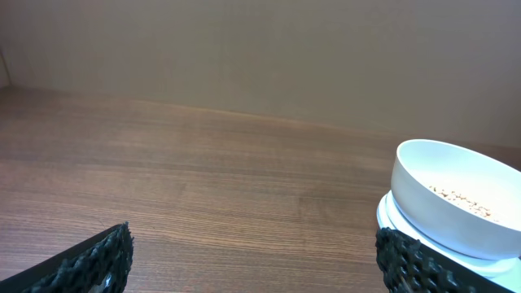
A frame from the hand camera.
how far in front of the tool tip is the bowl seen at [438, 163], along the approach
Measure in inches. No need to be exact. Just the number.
10
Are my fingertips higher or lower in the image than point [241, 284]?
higher
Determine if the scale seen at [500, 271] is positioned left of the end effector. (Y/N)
N
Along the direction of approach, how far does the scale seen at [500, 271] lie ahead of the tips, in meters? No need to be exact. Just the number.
0.12
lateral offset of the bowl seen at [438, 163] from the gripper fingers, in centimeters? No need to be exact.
right 25
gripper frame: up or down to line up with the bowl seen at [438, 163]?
down
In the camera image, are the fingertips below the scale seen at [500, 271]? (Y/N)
N
